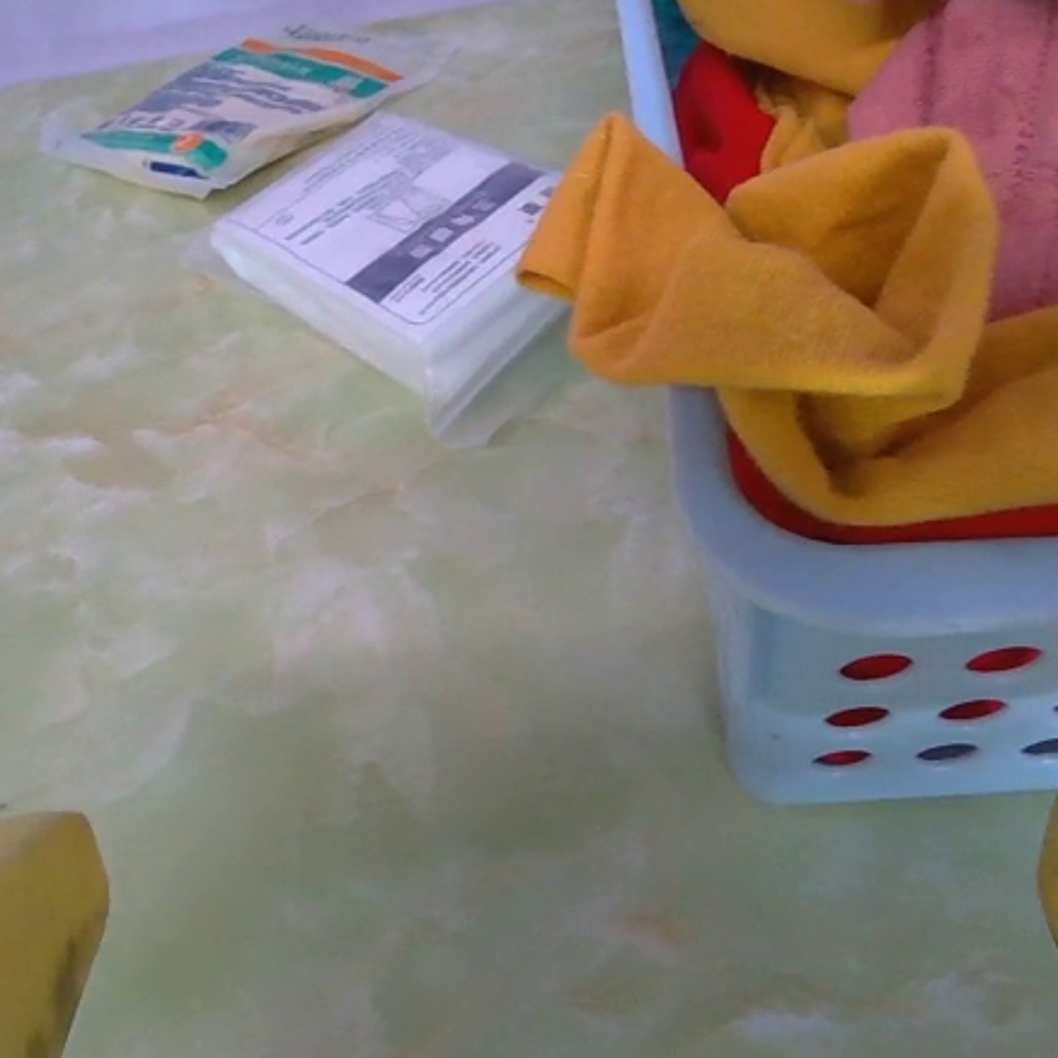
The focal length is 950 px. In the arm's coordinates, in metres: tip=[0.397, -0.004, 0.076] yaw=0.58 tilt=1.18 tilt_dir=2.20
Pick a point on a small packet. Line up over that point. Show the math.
Small packet: pixel (299, 83)
Where the gripper would land: (617, 1011)
Offset right in the image ≈ -0.095 m
Offset up in the image ≈ 0.292 m
Image right, in the arm's axes = (cos(yaw), sin(yaw)) = (cos(0.58), sin(0.58)) = (0.836, 0.548)
Image up, in the arm's axes = (-sin(yaw), cos(yaw)) = (-0.548, 0.836)
Move = offset right × image right + offset up × image up = -0.095 × (0.836, 0.548) + 0.292 × (-0.548, 0.836) = (-0.239, 0.192) m
Goal = tip + move = (0.397, -0.004) + (-0.239, 0.192) = (0.158, 0.188) m
Length of the move = √((-0.239)² + 0.192²) = 0.307 m
Lined up before moving (within 0.02 m)? 0.307 ≥ 0.02, so no
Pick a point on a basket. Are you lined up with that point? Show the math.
Basket: pixel (928, 669)
Where the gripper would land: (617, 1011)
Offset right in the image ≈ 0.042 m
Offset up in the image ≈ 0.022 m
Image right, in the arm's axes = (cos(yaw), sin(yaw)) = (cos(0.58), sin(0.58)) = (0.836, 0.548)
Image up, in the arm's axes = (-sin(yaw), cos(yaw)) = (-0.548, 0.836)
Move = offset right × image right + offset up × image up = 0.042 × (0.836, 0.548) + 0.022 × (-0.548, 0.836) = (0.023, 0.041) m
Goal = tip + move = (0.397, -0.004) + (0.023, 0.041) = (0.420, 0.037) m
Length of the move = √(0.023² + 0.041²) = 0.047 m
Lined up (within 0.02 m)? 0.047 ≥ 0.02, so no
